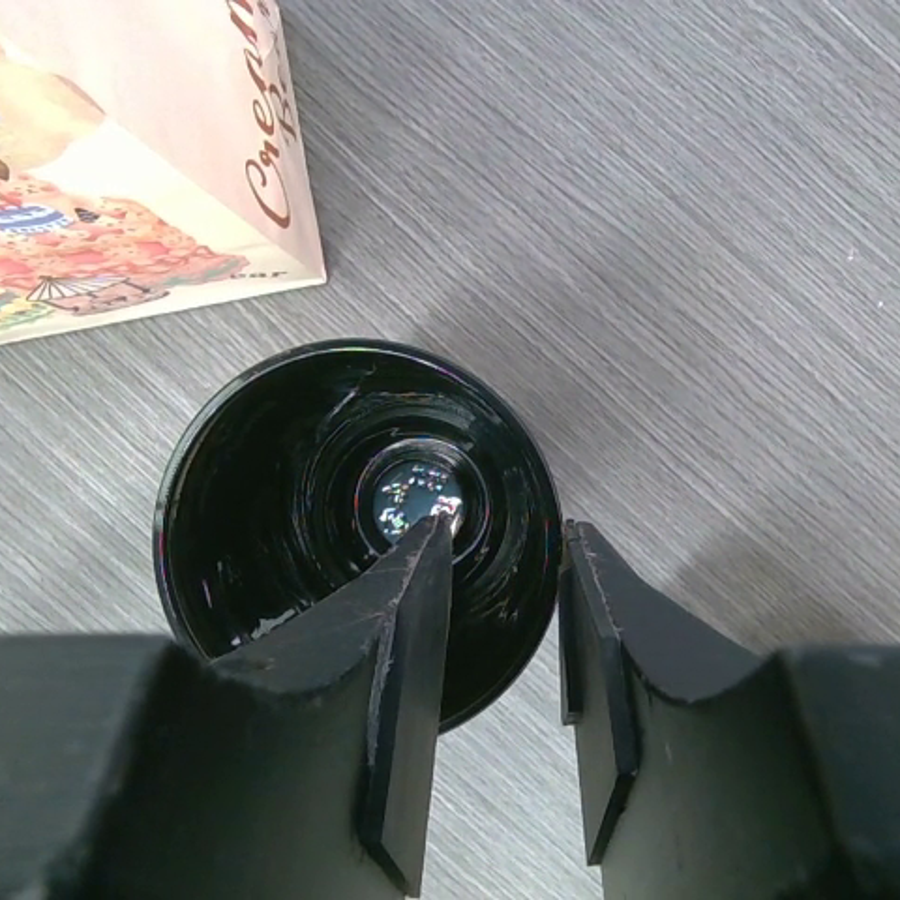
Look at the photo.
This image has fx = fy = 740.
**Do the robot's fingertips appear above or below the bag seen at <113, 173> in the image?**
The robot's fingertips appear below the bag seen at <113, 173> in the image.

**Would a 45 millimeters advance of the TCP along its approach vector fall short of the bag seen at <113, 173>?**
Yes.

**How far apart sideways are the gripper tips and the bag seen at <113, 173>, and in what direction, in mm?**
92 millimeters left, more or less.

